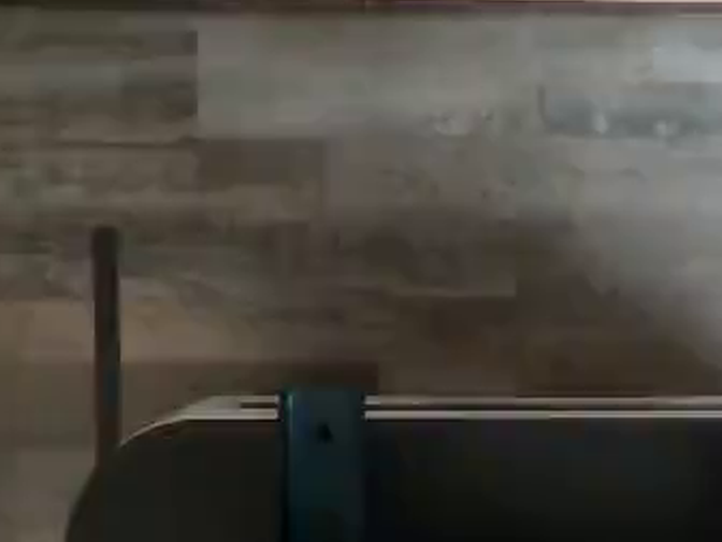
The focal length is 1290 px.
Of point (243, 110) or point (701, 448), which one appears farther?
point (243, 110)

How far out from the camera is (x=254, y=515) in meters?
0.665

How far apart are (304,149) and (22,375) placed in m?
0.282

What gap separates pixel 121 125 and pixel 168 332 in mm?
166

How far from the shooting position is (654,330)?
39.06 inches

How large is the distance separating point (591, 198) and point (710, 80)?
0.130 metres

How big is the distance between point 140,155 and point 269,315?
161 mm

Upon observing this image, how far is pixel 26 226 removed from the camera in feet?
3.426

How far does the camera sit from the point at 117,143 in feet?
3.397

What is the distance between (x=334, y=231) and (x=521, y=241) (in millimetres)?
147

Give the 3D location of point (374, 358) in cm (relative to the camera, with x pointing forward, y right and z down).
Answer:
(101.7, 1.1, 6.8)

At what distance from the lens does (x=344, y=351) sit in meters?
1.019

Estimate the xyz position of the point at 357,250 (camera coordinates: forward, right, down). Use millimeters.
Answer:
(1016, -3, -16)

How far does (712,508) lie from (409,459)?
5.83 inches

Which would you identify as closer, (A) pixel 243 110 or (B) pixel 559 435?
(B) pixel 559 435

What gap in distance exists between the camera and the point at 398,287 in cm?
101.3

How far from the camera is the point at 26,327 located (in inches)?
41.20

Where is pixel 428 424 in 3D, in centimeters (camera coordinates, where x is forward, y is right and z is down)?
(63.4, 3.3, 7.5)

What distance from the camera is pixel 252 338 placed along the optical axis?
102.8 cm

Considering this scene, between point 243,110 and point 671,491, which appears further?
point 243,110

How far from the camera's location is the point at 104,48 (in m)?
1.035
